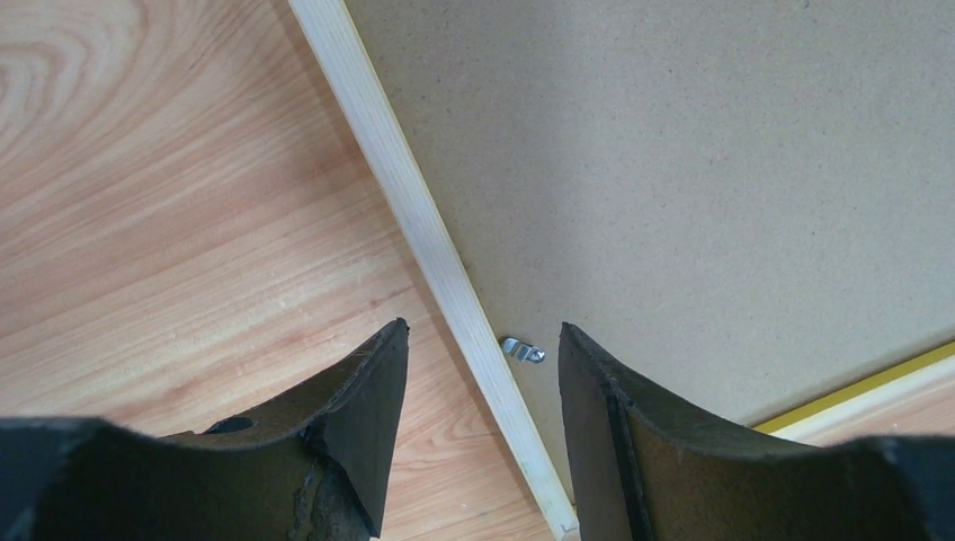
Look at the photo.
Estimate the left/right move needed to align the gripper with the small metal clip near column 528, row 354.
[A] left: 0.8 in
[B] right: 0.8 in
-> [B]
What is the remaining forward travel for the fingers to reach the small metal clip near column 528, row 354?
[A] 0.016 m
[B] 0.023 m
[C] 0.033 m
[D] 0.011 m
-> [C]
